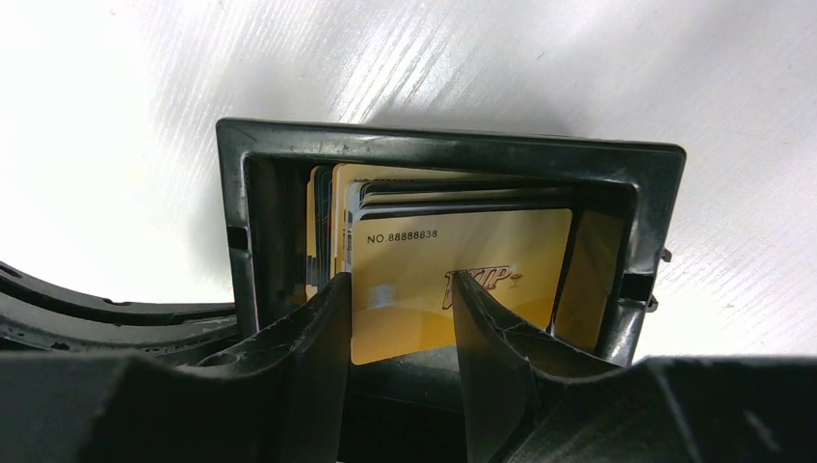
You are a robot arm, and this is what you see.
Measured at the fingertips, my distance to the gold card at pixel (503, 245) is 4 centimeters.
